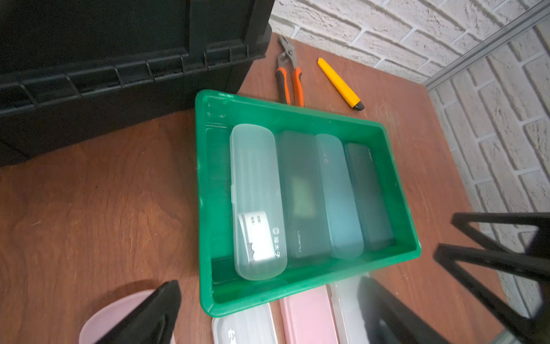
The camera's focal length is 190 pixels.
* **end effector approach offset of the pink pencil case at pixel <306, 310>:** 4.1 inches
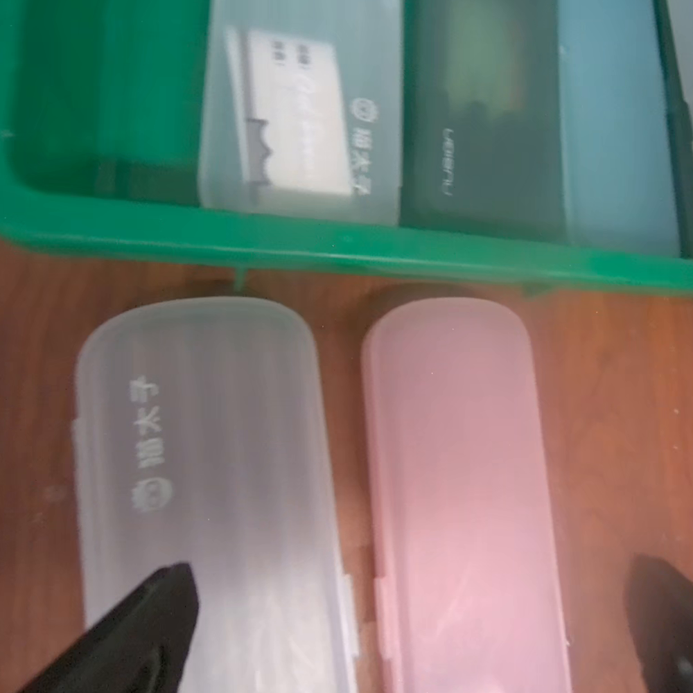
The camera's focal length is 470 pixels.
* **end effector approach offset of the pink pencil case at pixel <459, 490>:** 2.9 inches
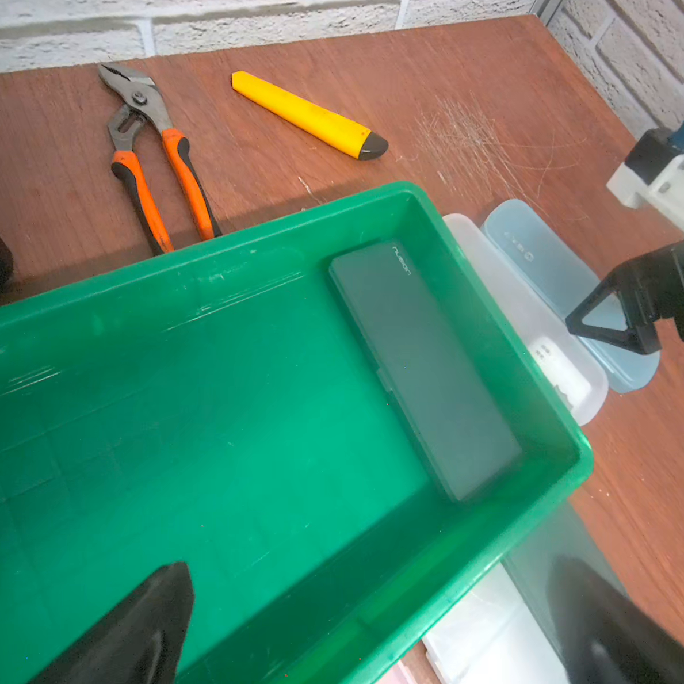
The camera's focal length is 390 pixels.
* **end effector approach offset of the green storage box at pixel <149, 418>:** 5.7 inches
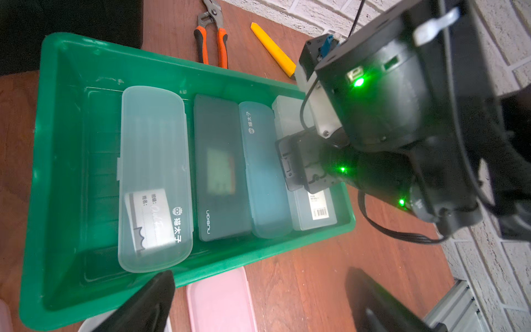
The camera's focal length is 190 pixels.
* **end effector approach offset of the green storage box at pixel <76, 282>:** 1.9 inches
